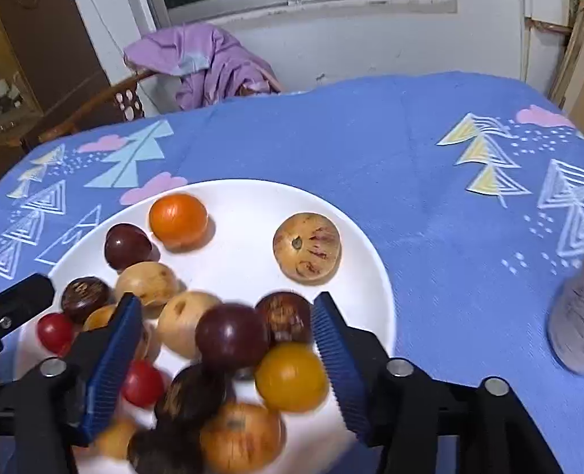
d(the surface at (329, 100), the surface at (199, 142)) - 17.4 cm.
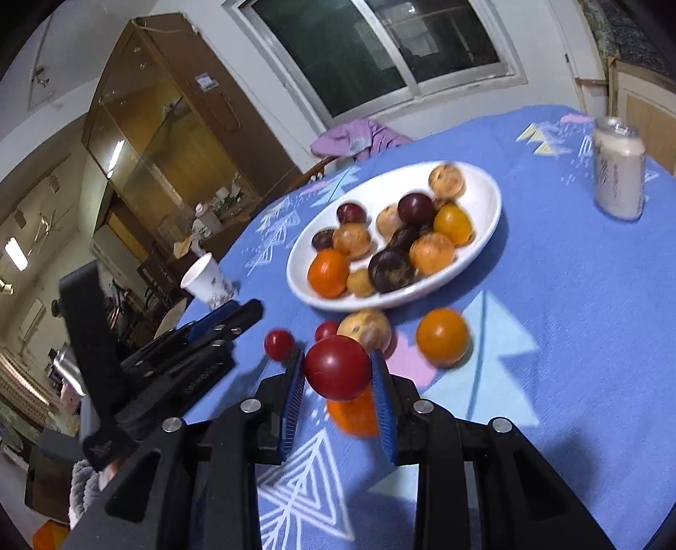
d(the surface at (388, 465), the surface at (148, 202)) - 210.7 cm.
